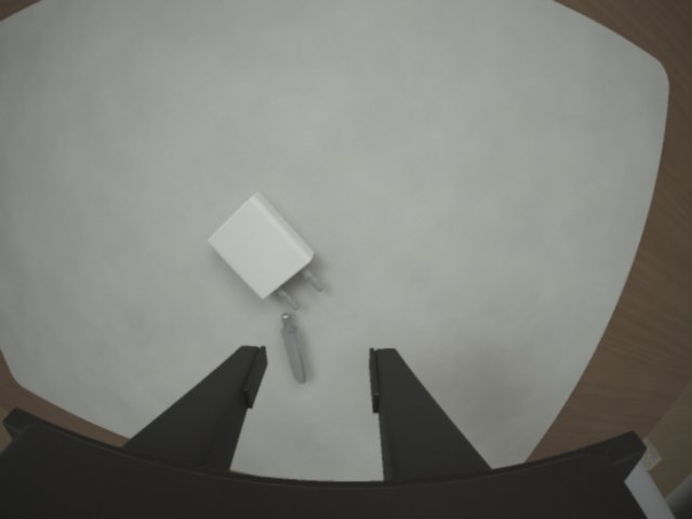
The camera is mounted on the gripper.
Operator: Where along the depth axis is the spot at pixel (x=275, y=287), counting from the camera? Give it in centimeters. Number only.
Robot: 17.7
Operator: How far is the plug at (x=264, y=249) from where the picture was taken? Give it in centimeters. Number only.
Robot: 16.9
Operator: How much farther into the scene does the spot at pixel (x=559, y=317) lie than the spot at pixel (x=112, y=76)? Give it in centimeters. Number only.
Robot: 4.9
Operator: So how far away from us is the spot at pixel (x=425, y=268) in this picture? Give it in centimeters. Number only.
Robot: 18.6
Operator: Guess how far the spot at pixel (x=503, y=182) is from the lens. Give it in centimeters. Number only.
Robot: 16.6
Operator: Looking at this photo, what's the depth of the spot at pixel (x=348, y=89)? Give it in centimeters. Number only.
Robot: 15.2
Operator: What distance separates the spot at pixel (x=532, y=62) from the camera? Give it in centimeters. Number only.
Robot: 14.0
